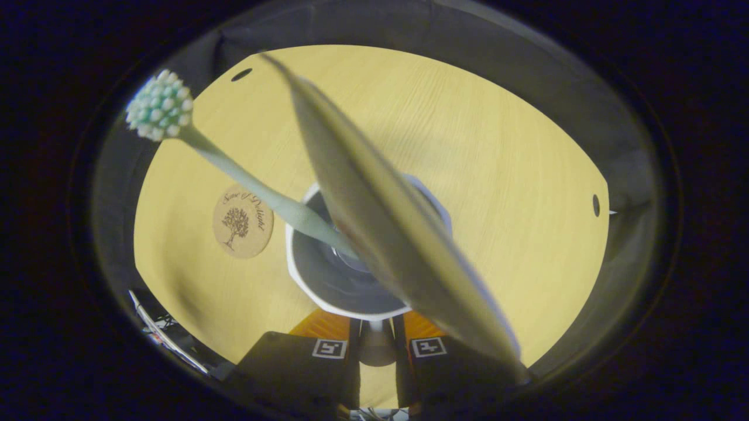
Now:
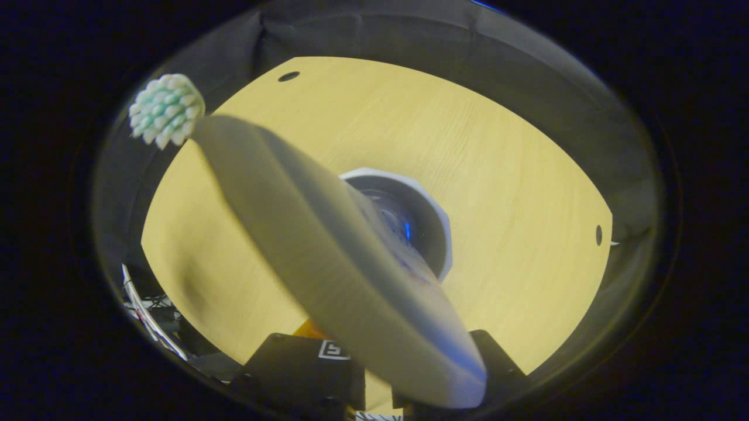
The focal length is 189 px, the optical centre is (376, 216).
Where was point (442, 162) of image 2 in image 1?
[406, 135]
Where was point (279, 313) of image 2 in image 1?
[261, 320]
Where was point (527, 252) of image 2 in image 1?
[519, 229]
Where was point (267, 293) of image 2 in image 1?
[245, 302]
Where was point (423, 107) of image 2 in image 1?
[381, 81]
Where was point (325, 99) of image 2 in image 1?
[276, 89]
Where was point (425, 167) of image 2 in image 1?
[385, 143]
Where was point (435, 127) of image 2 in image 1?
[395, 99]
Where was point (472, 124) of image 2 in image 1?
[438, 92]
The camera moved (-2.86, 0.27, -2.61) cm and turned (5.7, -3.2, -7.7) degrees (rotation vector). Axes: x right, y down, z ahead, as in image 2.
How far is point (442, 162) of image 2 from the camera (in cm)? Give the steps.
In image 1: (406, 135)
Lens distortion: too large to triangulate
Depth by eye ≈ 22.0 cm
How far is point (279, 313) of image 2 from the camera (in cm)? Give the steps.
In image 1: (261, 320)
Lens distortion: too large to triangulate
Depth by eye ≈ 18.0 cm
